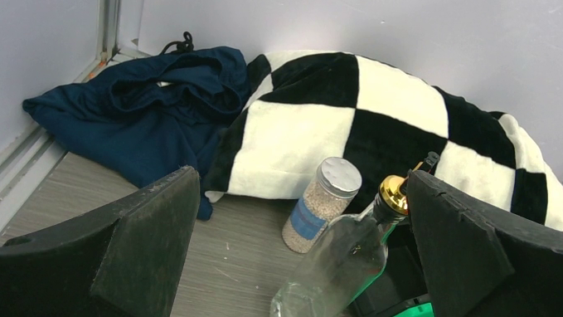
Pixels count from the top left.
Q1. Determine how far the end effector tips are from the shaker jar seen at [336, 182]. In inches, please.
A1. 11.4 inches

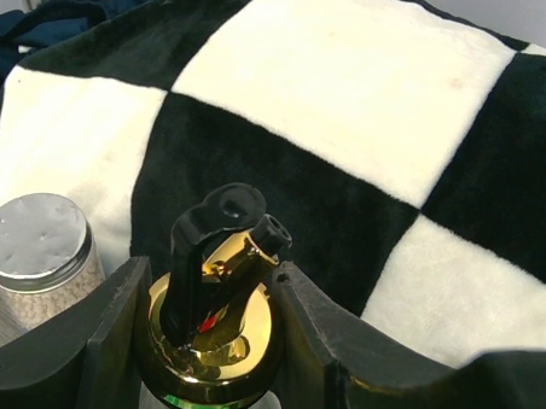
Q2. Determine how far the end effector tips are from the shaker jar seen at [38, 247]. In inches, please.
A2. 5.9 inches

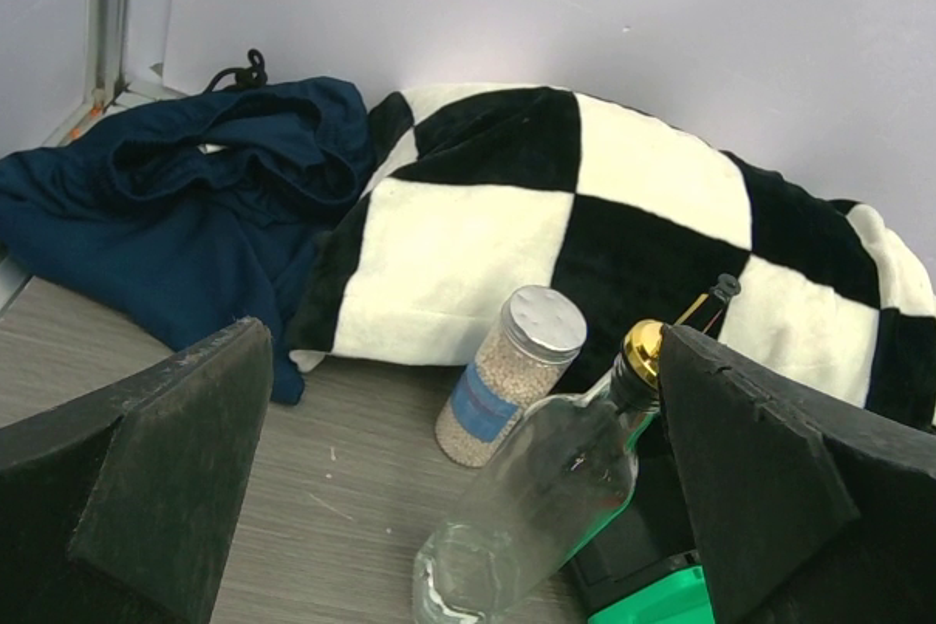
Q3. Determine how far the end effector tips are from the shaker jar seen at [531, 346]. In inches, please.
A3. 11.0 inches

